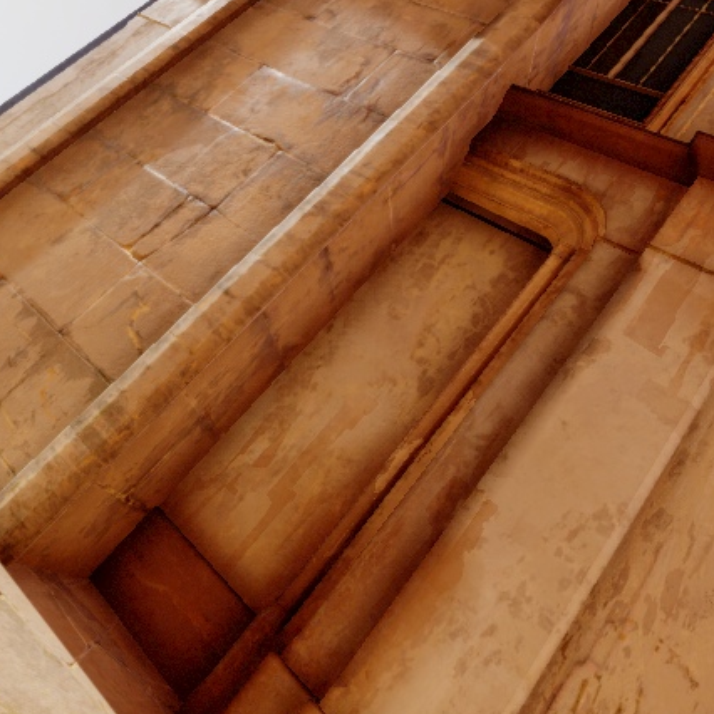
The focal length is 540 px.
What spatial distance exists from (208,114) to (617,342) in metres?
3.36

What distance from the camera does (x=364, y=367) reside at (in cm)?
388

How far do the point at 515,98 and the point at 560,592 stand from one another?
3.55 meters

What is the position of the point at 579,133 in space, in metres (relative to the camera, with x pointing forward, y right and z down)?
(4.16, 1.67, -1.73)

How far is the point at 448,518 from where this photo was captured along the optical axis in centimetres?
307

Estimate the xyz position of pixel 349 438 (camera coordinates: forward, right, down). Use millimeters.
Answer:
(3665, -71, 524)

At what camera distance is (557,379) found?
3282mm

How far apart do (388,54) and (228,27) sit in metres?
1.60

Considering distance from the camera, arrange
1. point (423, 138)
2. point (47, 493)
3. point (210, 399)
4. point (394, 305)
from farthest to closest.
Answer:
point (394, 305) → point (423, 138) → point (210, 399) → point (47, 493)

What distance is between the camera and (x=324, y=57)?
4251mm

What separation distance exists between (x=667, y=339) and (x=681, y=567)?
121 centimetres

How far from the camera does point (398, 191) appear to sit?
378 centimetres

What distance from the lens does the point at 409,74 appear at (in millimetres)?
4053

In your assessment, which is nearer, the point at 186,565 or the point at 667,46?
the point at 186,565

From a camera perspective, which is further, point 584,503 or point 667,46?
point 667,46

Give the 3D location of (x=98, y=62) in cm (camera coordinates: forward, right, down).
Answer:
(492, -262, -298)

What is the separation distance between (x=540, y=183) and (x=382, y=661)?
3383 mm

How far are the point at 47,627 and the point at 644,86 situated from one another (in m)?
6.07

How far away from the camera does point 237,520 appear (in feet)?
11.4

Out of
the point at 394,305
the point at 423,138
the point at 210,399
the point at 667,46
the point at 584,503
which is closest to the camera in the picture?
the point at 584,503

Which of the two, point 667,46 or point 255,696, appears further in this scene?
point 667,46

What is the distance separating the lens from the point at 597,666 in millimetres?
2877

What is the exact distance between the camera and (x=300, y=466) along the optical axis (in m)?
3.60
